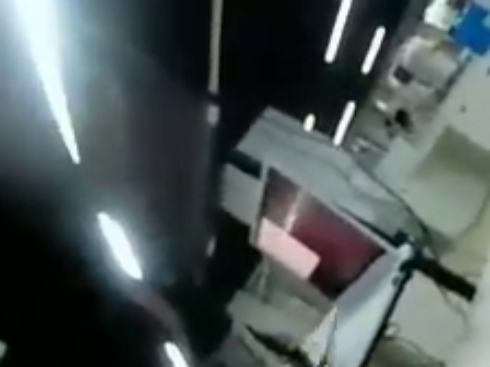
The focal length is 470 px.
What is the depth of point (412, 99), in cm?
482.3
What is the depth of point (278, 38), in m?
4.648
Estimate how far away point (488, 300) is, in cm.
60.9
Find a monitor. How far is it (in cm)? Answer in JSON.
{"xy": [302, 234], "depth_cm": 80.8}
